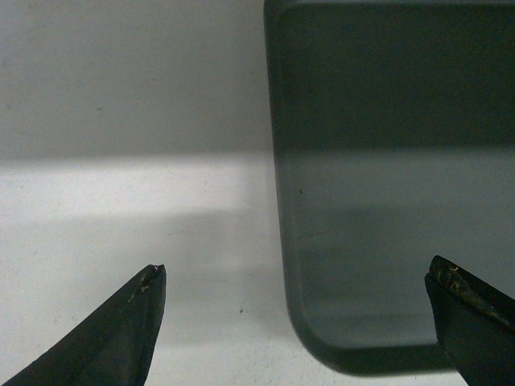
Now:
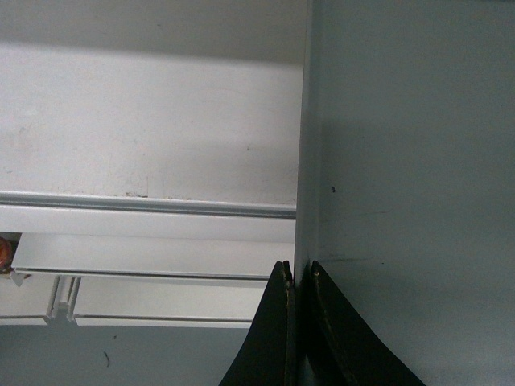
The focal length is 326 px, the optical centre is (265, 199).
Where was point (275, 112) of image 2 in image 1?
[251, 237]
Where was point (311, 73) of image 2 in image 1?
moved
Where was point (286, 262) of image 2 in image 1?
on the gripper
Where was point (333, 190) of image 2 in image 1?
moved
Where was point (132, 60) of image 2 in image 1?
[19, 168]
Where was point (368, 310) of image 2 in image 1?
moved
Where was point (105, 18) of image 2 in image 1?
out of view
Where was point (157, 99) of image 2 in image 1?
[61, 236]
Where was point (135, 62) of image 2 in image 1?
[24, 170]
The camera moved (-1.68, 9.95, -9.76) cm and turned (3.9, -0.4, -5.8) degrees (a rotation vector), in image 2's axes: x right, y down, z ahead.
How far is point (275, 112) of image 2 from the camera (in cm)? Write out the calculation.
Same point in image 1: (251, 237)
Lens distortion: small
Without the rotation = (251, 237) rotated by (-3.9, 0.4, 5.8) degrees = (248, 258)
Disparity in y = 258 - 112 = 146 px
Pixels from centre = 258 - 199 = 59 px
Depth = (focal length · move down - pixels from centre · move ahead) / disparity = (326 · 9.95 - 59 · (-9.76)) / 146 = (3243.7 - (-575.84)) / 146 = 3819.54 / 146 = 26.2 cm
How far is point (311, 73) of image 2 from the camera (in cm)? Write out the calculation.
Same point in image 1: it moved, so can't triangulate
Estimated depth ≈ 12.7 cm
